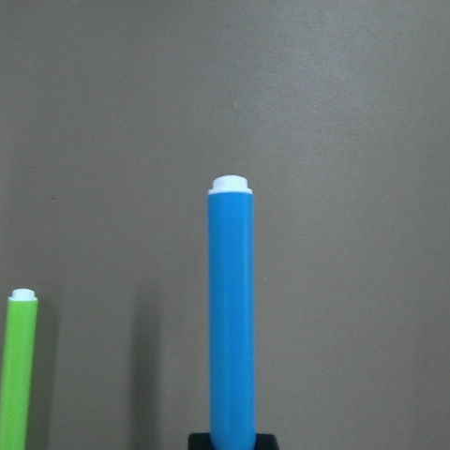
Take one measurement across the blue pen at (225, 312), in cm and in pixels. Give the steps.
True size: about 1.4 cm
Edge pixels: (210, 312), (253, 312)
Apparent size = 253 - 210 = 43 px
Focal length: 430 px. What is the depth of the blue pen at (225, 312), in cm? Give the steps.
Distance = focal length * true size / apparent size = 430 * 1.4 / 43 = 14.0 cm
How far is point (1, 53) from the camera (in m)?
0.272
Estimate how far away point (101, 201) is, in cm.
26.1
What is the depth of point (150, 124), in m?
0.267
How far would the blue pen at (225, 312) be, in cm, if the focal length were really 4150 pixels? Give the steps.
Distance = focal length * true size / apparent size = 4150 * 1.4 / 43 = 135.1 cm
